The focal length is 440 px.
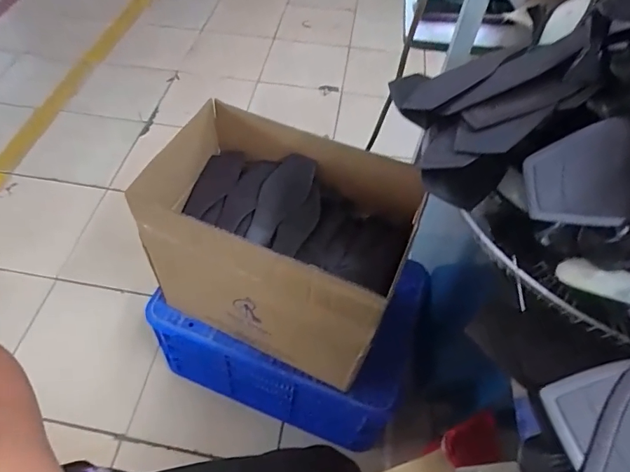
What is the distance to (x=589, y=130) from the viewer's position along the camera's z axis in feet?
1.22

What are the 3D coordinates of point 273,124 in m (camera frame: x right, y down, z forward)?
(-0.080, -0.211, 0.820)

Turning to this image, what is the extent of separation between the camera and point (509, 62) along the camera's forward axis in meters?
0.50

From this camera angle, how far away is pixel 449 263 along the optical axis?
111.5 centimetres

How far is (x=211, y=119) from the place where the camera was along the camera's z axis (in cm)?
82.6

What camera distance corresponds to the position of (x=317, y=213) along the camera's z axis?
81.5 cm

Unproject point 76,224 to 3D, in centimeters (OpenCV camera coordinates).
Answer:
(-85.8, -4.1, 149.7)

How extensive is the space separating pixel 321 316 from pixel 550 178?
0.42 meters

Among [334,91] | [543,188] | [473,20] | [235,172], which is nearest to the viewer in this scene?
[543,188]

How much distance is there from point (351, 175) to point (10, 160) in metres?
1.45

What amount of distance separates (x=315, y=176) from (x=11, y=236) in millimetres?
1214

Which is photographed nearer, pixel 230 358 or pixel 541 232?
pixel 541 232

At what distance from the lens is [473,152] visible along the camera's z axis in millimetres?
417

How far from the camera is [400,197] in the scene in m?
0.83

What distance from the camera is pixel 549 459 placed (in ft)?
1.19

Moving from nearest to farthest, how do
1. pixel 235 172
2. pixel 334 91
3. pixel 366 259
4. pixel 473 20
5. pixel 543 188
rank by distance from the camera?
pixel 543 188, pixel 473 20, pixel 366 259, pixel 235 172, pixel 334 91

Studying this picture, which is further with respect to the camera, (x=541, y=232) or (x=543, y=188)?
(x=541, y=232)

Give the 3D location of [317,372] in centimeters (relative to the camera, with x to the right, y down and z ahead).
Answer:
(0.4, 27.1, 86.4)

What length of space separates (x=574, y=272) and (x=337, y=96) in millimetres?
1720

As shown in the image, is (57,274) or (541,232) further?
(57,274)

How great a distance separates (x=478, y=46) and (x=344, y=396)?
2.206ft

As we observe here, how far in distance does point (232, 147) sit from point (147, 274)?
0.71 metres

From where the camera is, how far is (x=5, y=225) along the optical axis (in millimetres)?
1430
